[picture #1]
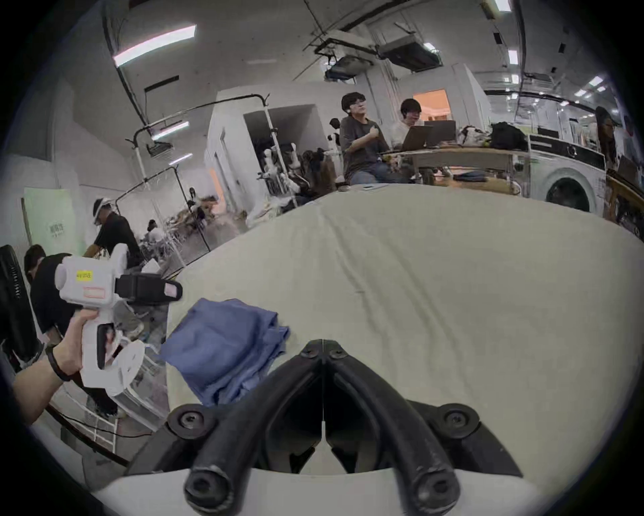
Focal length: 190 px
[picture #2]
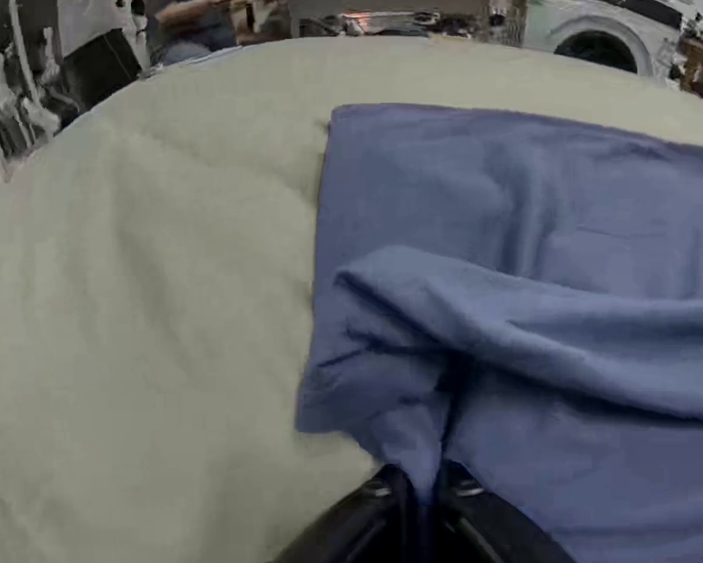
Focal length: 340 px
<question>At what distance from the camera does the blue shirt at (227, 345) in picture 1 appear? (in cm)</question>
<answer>roughly 21.5 centimetres</answer>
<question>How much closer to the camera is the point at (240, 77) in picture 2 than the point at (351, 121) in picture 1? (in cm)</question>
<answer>94.5 centimetres</answer>
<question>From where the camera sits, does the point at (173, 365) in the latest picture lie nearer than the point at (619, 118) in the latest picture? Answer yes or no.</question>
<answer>yes</answer>
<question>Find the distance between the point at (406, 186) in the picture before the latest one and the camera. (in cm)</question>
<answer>roughly 86.4 centimetres</answer>
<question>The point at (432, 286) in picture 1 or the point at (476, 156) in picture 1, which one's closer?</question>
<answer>the point at (432, 286) in picture 1</answer>
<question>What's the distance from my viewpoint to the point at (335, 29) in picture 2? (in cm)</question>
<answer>roughly 153.2 centimetres</answer>
